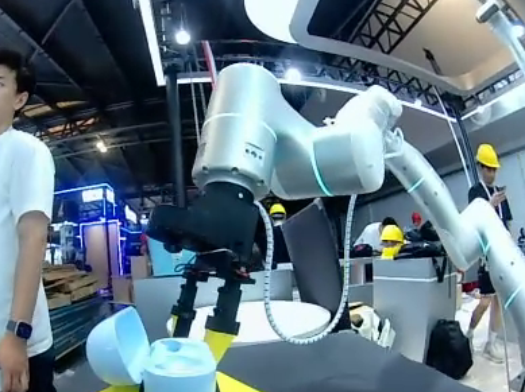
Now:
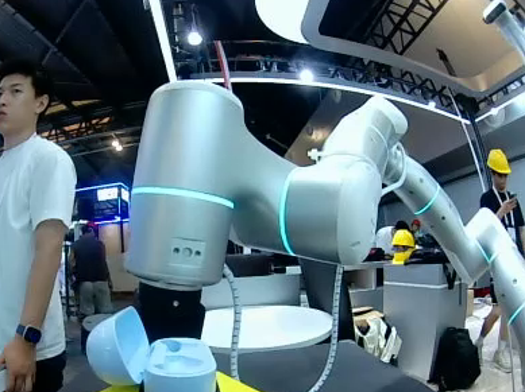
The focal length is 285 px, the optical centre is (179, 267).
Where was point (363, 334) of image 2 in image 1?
[358, 327]
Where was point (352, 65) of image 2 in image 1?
[339, 64]
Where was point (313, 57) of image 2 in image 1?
[300, 56]
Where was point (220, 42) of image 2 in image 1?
[208, 42]
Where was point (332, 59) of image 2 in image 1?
[318, 59]
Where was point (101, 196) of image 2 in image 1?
[87, 197]
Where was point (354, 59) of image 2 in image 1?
[341, 59]
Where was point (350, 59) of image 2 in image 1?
[336, 59]
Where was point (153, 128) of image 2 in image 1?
moved
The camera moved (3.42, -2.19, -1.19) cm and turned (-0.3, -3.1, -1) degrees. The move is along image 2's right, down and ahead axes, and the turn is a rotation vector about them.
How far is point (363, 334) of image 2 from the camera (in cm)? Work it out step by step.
Same point in image 1: (358, 327)
Lens distortion: too large to triangulate
Depth ~ 125.7 cm
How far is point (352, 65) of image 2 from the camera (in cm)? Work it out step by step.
Same point in image 1: (339, 64)
Lens distortion: too large to triangulate
Depth ~ 253.8 cm
